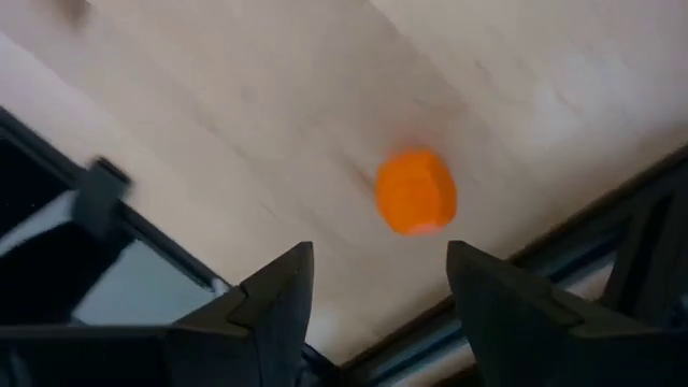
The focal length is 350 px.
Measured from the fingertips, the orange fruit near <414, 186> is 47 mm away.
